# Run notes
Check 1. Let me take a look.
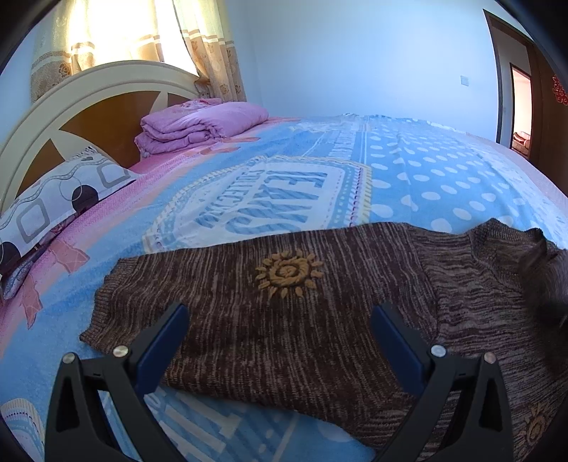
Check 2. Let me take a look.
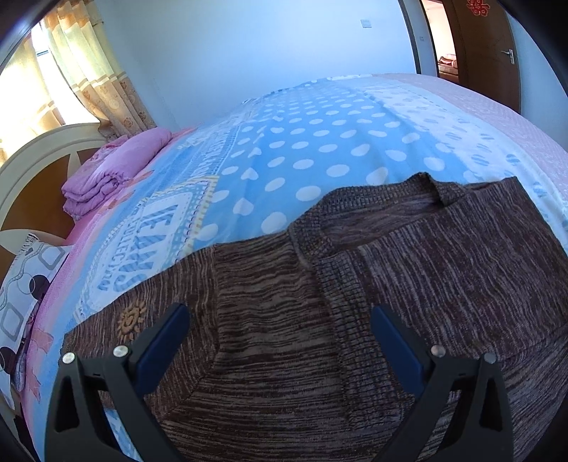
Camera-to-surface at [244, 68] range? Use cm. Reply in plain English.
Relative to the camera, the surface at [244, 68] sits at a depth of 142.7cm.
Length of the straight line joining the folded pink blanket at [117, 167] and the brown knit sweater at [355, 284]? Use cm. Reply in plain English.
A string stretched from the folded pink blanket at [117, 167] to the brown knit sweater at [355, 284] would measure 88.4cm.
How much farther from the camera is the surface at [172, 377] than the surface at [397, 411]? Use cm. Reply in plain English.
Along the depth axis, the surface at [172, 377] lies beyond the surface at [397, 411] by 5.8cm.
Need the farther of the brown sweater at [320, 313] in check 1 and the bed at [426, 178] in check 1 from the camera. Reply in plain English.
Comparing the bed at [426, 178] in check 1 and the brown sweater at [320, 313] in check 1, the more distant object is the bed.
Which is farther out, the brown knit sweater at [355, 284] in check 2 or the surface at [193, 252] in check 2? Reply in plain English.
Ranking the brown knit sweater at [355, 284] in check 2 and the surface at [193, 252] in check 2 by depth, the farther comes out as the surface at [193, 252] in check 2.
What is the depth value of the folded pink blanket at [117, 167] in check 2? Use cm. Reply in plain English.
The folded pink blanket at [117, 167] in check 2 has a depth from the camera of 63.2cm.
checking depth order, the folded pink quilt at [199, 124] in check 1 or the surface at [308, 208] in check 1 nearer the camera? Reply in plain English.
Of the folded pink quilt at [199, 124] in check 1 and the surface at [308, 208] in check 1, the one in front from the camera's view is the surface at [308, 208] in check 1.
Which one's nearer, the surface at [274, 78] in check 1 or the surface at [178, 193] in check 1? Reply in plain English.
Weighing the surface at [274, 78] in check 1 against the surface at [178, 193] in check 1 for camera distance, the nearer is the surface at [178, 193] in check 1.
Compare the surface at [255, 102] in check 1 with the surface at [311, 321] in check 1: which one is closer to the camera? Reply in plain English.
Between the surface at [255, 102] in check 1 and the surface at [311, 321] in check 1, the one that comes first in depth is the surface at [311, 321] in check 1.
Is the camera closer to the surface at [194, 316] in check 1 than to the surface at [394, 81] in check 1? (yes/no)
yes
